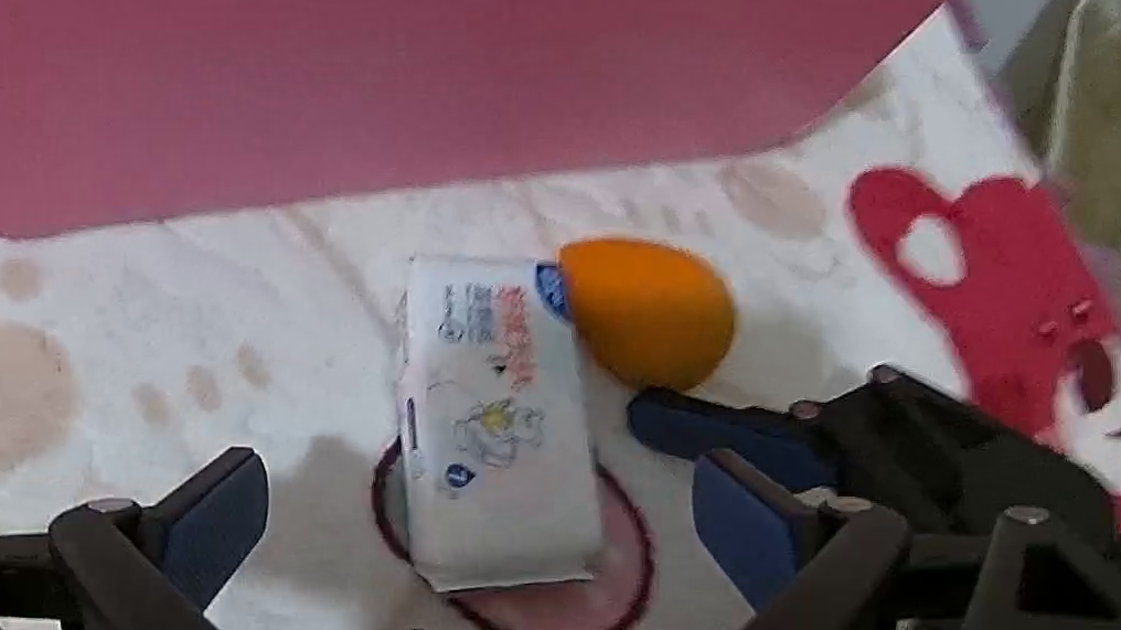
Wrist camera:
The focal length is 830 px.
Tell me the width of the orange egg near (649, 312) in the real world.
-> 2 inches.
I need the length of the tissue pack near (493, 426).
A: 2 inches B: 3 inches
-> B: 3 inches
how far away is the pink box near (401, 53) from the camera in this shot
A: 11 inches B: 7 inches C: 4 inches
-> B: 7 inches
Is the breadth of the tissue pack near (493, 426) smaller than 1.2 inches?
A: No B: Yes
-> A: No
